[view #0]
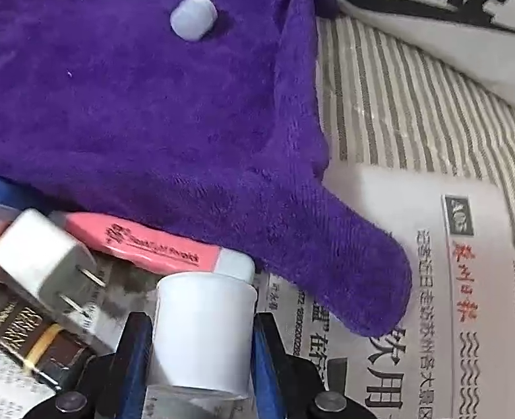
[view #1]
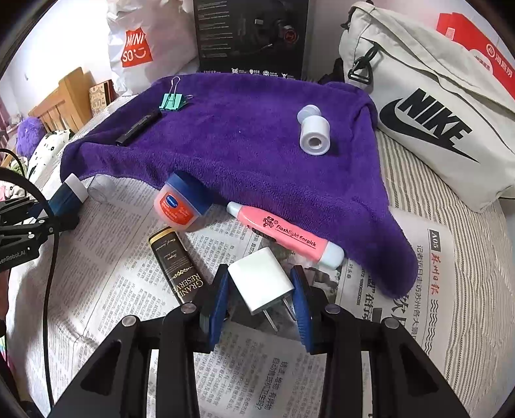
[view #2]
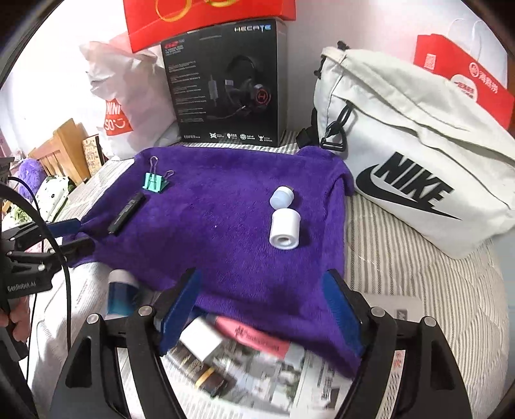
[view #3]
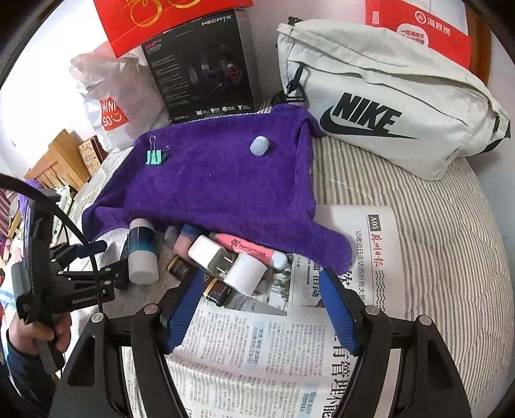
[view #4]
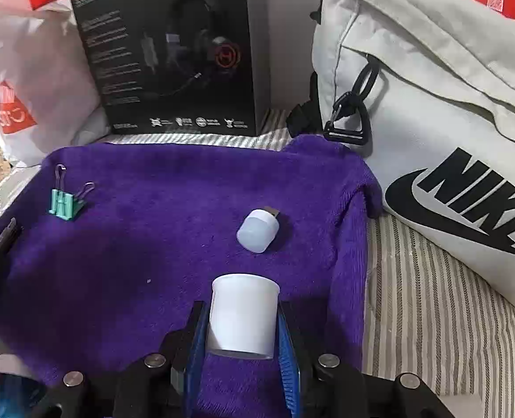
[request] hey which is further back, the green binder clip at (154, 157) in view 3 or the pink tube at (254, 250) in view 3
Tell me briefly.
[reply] That would be the green binder clip.
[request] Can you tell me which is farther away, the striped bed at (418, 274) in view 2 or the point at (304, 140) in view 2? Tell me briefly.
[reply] The point at (304, 140) in view 2 is the farther one.
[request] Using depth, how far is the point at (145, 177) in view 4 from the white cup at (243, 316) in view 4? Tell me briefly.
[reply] About 7.6 in apart.
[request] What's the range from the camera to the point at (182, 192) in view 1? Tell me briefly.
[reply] 4.9 in from the camera.
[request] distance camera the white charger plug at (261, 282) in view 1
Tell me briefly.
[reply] I'd estimate 4.0 in.
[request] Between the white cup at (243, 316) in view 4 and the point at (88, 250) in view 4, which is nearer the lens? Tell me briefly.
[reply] The closer one is the white cup at (243, 316) in view 4.
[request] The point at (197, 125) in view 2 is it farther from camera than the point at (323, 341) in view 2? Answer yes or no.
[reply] Yes
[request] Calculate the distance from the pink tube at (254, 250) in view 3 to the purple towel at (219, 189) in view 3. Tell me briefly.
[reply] 4.1 in
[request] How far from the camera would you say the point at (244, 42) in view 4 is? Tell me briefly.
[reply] Maybe 9.0 in.
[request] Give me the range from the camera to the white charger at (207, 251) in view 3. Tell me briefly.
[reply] Around 7.2 in.
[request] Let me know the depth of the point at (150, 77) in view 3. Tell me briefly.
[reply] I'd say 12.2 in.
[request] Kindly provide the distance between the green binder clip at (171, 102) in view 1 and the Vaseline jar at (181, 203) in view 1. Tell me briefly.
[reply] Estimated: 8.5 in.
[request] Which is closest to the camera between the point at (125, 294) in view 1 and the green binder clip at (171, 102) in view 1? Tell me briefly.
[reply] The point at (125, 294) in view 1 is nearer.
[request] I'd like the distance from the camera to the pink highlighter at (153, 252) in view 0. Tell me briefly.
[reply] It's roughly 5.9 in from the lens.
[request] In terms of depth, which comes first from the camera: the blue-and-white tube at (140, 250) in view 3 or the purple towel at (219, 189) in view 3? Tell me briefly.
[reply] Should be the blue-and-white tube.
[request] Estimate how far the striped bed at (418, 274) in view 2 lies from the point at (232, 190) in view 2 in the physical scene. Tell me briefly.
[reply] Straight line: 10.3 in.
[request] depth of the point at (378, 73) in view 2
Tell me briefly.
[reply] Roughly 6.0 in.
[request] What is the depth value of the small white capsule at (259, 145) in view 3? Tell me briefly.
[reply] Close to 10.6 in.
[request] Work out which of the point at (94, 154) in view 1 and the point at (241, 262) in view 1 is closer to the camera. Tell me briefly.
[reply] The point at (241, 262) in view 1 is in front.
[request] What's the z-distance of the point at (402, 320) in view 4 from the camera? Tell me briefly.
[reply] About 5.9 in.
